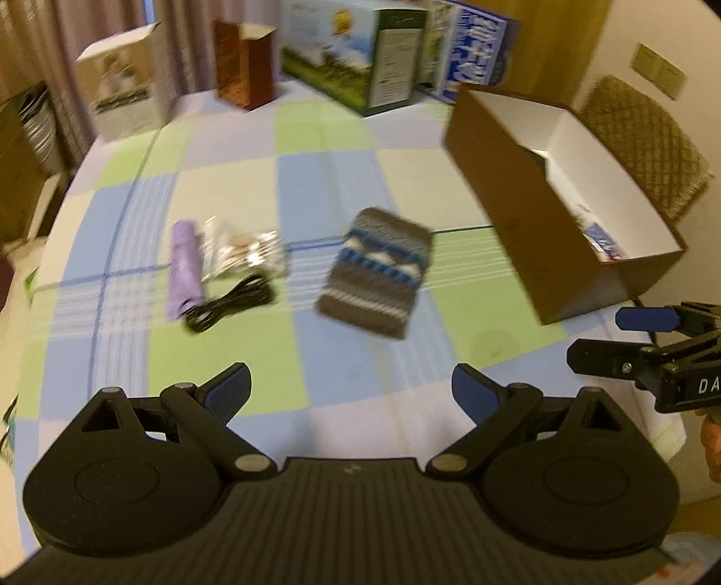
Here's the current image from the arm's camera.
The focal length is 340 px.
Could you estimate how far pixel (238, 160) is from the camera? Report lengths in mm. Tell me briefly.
About 423 millimetres from the camera.
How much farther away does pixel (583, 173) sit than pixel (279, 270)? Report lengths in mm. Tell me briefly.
Something like 129 millimetres.
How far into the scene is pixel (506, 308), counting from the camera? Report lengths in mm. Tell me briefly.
Depth: 335 millimetres.
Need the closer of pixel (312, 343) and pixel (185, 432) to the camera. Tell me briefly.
Looks like pixel (185, 432).
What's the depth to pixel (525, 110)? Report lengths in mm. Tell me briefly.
Roughly 444 millimetres.
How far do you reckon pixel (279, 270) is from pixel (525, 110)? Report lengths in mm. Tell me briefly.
Estimated: 463 millimetres.
